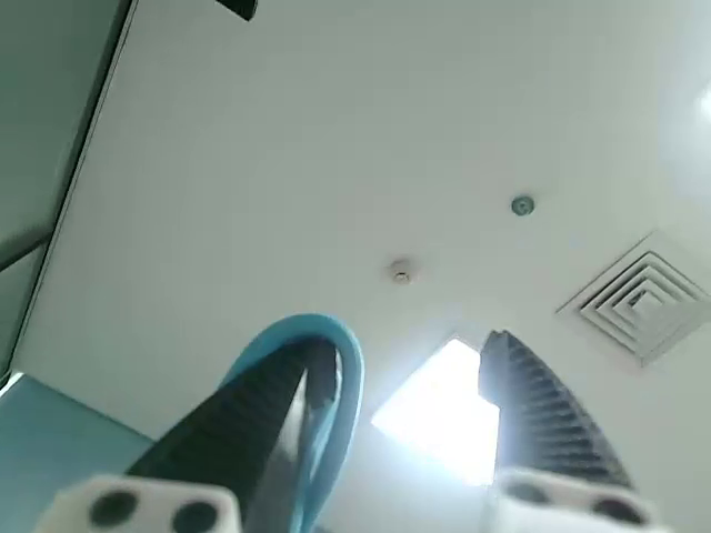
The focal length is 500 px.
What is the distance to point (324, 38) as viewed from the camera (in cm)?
106.8

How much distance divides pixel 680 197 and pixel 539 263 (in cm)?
33.0

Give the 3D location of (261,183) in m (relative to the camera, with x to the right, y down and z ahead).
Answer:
(-0.257, -0.204, 1.225)

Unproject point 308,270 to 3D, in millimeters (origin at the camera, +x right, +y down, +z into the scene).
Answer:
(-153, 9, 1308)

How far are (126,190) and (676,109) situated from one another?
4.217 ft

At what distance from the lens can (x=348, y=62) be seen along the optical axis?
1084 mm

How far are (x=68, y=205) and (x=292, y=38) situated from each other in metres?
0.748

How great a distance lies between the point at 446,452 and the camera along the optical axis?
4.949 ft

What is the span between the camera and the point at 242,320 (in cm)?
140.0

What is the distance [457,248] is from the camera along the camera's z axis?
4.032 feet

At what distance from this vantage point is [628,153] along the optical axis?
1.090m

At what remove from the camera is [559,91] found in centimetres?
105.6

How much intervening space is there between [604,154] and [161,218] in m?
1.077

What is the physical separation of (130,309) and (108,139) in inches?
18.97

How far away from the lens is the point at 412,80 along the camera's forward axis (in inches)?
42.58

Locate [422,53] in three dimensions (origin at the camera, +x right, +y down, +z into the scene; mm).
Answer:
(118, -449, 1058)

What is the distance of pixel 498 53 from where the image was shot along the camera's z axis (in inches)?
40.92

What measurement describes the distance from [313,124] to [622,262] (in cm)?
79.9
